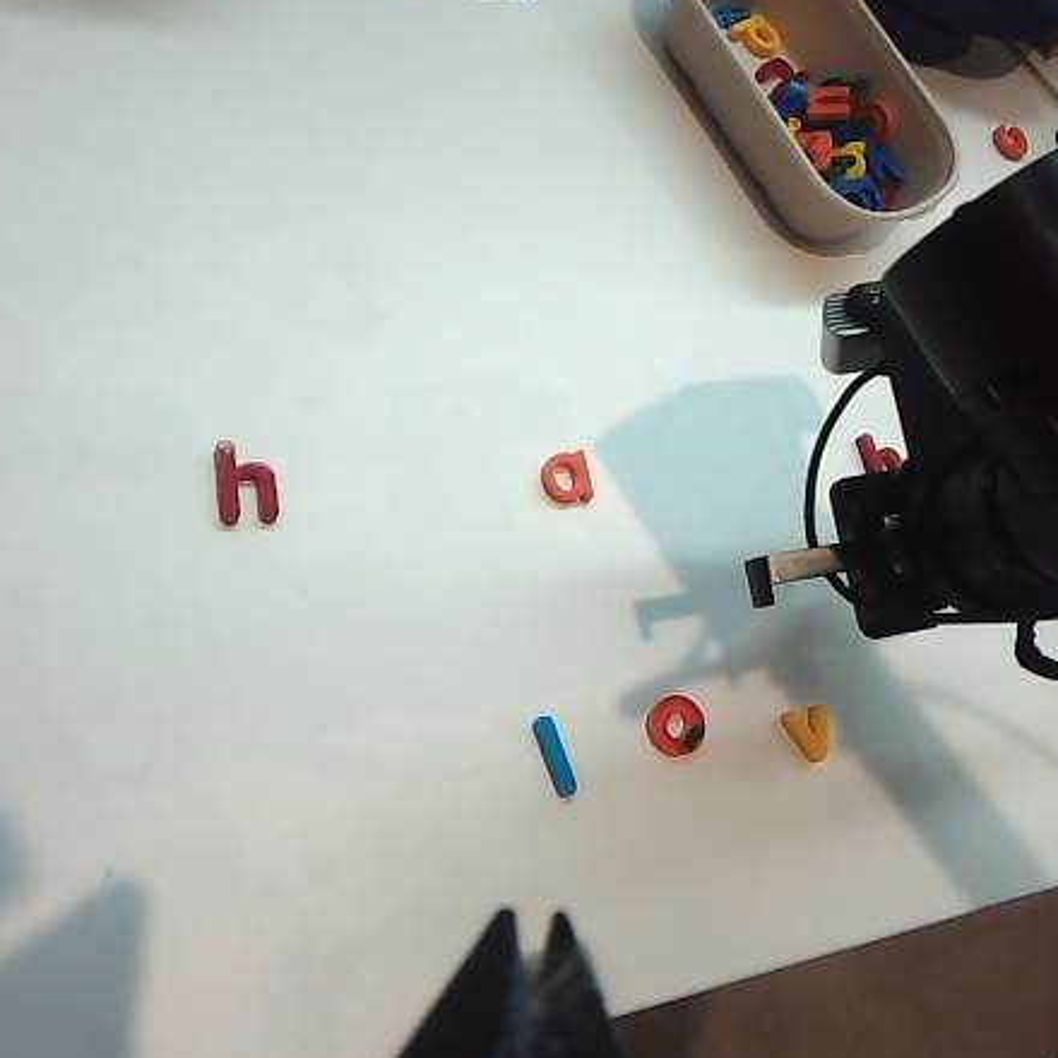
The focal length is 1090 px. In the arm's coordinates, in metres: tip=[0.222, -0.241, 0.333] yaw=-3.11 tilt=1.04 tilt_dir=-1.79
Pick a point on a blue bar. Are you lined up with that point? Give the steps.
Blue bar: at (544, 727)
Where the gripper would land if it went straight down: (216, 1041)
Offset right in the image ≈ 0.099 m
Offset up in the image ≈ 0.112 m
Image right, in the arm's axes = (cos(yaw), sin(yaw)) = (cos(-3.11), sin(-3.11)) = (-1.000, -0.032)
Image up, in the arm's axes = (-sin(yaw), cos(yaw)) = (0.032, -1.000)
Move = offset right × image right + offset up × image up = 0.099 × (-1.000, -0.032) + 0.112 × (0.032, -1.000) = (-0.095, -0.115) m
Goal = tip + move = (0.222, -0.241) + (-0.095, -0.115) = (0.127, -0.356) m
Distance to move = √((-0.095)² + (-0.115)²) = 0.149 m
Lined up (within 0.02 m)? 0.149 ≥ 0.02, so no
